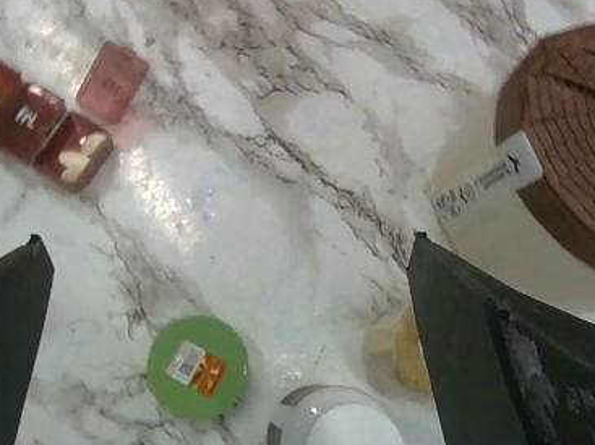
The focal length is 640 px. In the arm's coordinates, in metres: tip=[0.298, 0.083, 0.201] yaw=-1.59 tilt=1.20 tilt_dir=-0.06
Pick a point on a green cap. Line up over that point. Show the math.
Green cap: at (200, 356)
Spot straight below the gripper: (207, 330)
Gap right in the image ≈ -0.004 m
Gap up in the image ≈ -0.012 m
Image right, in the arm's axes = (cos(yaw), sin(yaw)) = (cos(-1.59), sin(-1.59)) = (-0.019, -1.000)
Image up, in the arm's axes = (-sin(yaw), cos(yaw)) = (1.000, -0.019)
Move = gap right × image right + gap up × image up = -0.004 × (-0.019, -1.000) + (-0.012) × (1.000, -0.019) = (-0.012, 0.004) m
Goal = tip + move = (0.298, 0.083) + (-0.012, 0.004) = (0.286, 0.087) m
Length of the move = √((-0.012)² + 0.004²) = 0.013 m
Lined up before the move (within 0.02 m)? 0.013 < 0.02, so yes
